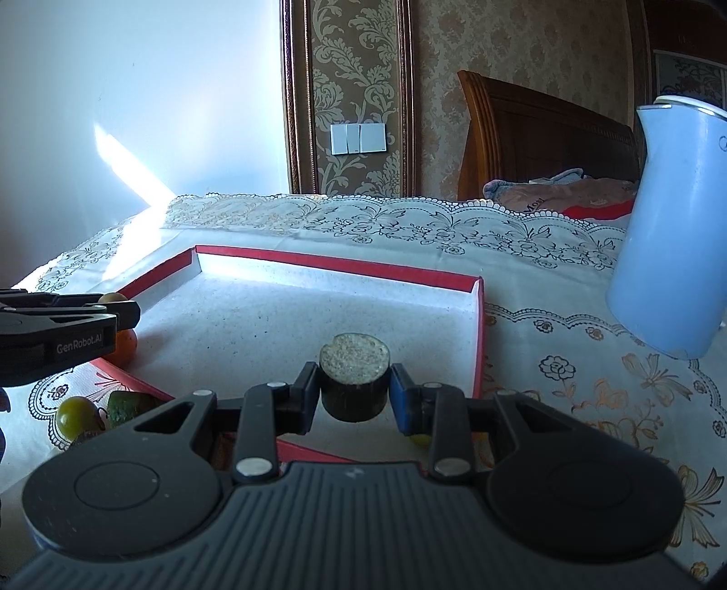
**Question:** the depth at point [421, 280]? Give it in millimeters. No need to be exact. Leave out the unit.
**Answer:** 292

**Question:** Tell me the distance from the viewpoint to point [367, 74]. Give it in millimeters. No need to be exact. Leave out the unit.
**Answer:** 850

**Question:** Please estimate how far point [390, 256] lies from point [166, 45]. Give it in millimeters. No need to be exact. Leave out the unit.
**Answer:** 877

